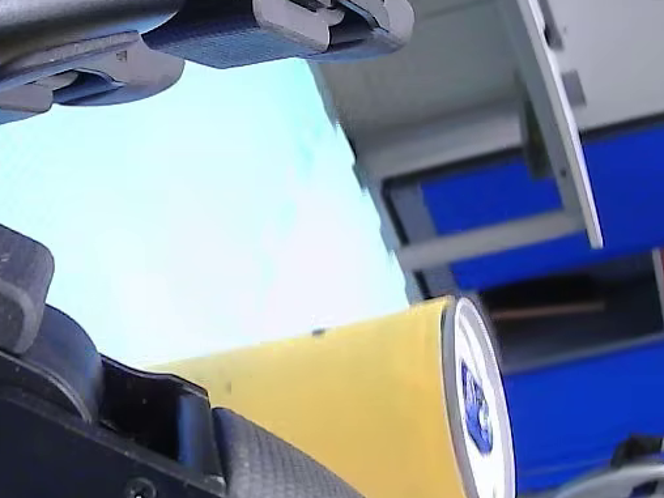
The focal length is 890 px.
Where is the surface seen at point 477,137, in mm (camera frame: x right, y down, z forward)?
(413, -315, 2446)

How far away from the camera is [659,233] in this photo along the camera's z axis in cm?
255.4

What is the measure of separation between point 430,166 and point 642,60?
0.71m

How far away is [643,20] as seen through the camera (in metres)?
2.19

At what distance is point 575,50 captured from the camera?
2.27m

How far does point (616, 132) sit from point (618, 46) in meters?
0.27

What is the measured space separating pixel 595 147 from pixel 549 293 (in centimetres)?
67.1

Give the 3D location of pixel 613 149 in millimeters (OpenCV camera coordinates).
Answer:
(824, -296, 2423)

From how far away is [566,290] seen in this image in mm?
2924

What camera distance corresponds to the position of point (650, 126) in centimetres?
236.9

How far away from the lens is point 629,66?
2262mm

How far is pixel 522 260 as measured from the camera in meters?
2.64

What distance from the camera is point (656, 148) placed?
2401mm

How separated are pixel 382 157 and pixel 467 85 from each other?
13.14 inches

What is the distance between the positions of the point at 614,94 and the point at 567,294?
2.796 feet

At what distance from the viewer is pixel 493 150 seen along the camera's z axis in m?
2.46

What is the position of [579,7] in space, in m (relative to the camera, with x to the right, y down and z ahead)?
(0.679, -0.660, 2.200)

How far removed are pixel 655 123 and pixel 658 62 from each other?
203mm
